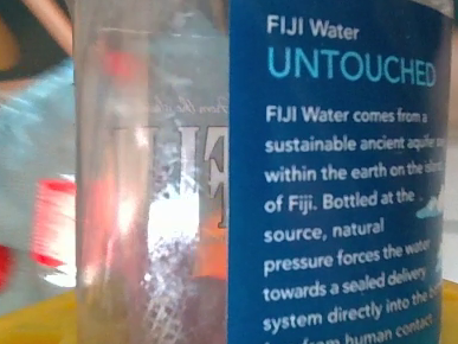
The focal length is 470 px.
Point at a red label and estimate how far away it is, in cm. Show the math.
Location: (53, 247)
Edge pixels: (53, 179), (53, 266)
Apparent size = 266 - 179 = 87 px
Real size ≈ 4.8 cm
Depth = focal length · real size / apparent size = 470 · 4.8 / 87 = 25.9 cm
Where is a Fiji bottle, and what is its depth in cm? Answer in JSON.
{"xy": [264, 33], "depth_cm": 5.0}
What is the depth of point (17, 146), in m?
0.316
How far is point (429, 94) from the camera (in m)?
0.058
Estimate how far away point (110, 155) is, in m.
0.056
